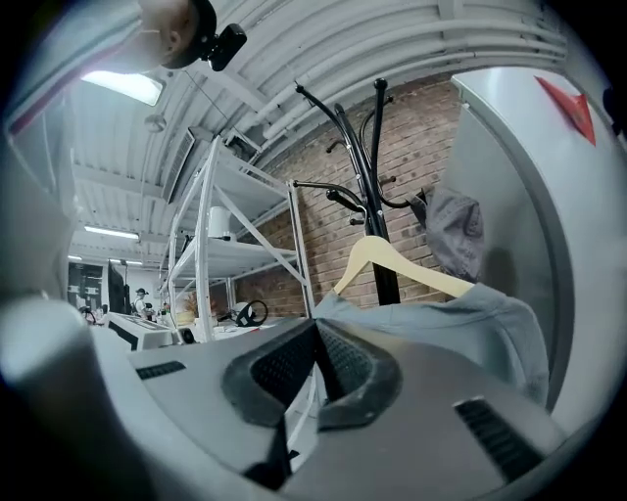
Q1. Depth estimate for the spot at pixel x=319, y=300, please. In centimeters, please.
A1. Estimated at 93.9 cm.

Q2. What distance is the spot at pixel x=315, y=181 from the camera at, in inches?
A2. The depth is 41.8 in.

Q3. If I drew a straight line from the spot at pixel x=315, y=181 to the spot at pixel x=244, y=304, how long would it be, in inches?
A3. About 42.2 in.

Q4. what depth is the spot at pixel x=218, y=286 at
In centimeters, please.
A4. About 154.4 cm from the camera.

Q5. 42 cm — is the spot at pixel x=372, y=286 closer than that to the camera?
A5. no

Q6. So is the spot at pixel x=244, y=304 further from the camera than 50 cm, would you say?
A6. yes

